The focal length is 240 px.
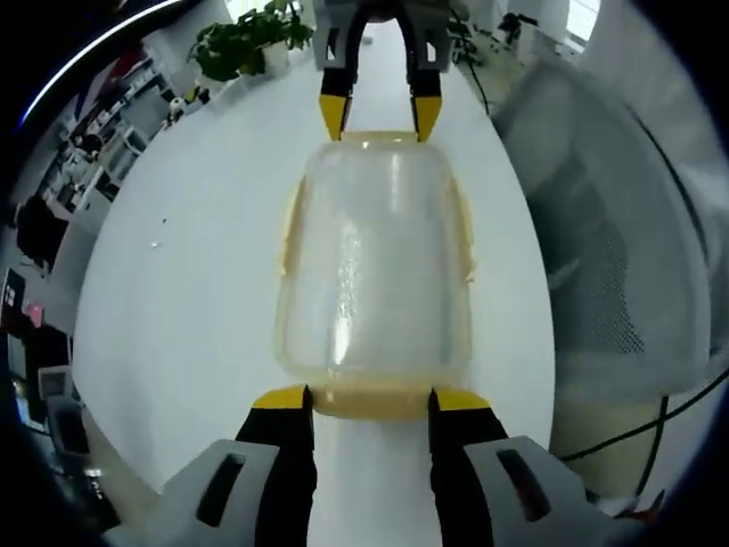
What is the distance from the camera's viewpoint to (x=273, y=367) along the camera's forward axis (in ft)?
0.70

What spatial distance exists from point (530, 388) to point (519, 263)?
128 millimetres

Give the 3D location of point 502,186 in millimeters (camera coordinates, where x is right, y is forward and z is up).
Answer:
(166, 257, 111)

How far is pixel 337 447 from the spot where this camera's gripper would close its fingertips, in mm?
122

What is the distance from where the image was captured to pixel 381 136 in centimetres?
18.0

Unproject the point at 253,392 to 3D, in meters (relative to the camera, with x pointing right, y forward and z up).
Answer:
(-0.120, 0.205, -0.120)

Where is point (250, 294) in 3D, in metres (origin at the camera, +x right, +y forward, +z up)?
(-0.134, 0.245, -0.022)

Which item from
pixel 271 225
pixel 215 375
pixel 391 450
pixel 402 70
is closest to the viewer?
pixel 391 450

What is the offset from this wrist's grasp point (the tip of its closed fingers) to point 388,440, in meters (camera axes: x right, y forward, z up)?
(0.019, 0.052, -0.095)

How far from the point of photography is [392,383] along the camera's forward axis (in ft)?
0.37

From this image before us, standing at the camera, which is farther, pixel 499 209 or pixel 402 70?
pixel 402 70

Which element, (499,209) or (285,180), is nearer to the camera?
(499,209)

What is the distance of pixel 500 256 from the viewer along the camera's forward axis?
0.23 m

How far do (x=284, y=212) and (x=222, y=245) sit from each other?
9.7 cm

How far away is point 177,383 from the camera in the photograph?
21.4 centimetres

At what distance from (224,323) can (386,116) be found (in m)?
0.38

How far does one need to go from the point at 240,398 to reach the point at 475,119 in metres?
0.51

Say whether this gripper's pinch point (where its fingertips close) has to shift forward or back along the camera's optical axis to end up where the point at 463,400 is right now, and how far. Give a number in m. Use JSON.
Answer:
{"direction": "back", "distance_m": 0.039}

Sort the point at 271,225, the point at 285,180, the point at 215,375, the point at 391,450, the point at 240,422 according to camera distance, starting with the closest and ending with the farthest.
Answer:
the point at 391,450
the point at 240,422
the point at 215,375
the point at 271,225
the point at 285,180

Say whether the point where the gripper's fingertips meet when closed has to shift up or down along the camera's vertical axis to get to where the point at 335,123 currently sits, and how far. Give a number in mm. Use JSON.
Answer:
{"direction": "up", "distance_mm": 169}

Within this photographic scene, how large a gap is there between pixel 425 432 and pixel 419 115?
25.9cm

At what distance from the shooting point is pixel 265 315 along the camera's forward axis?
0.23 metres

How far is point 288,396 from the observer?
0.09m

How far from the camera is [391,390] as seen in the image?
0.358 feet

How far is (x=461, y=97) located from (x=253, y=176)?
398mm

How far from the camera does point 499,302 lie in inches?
8.23

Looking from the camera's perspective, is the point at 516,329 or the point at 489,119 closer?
the point at 516,329
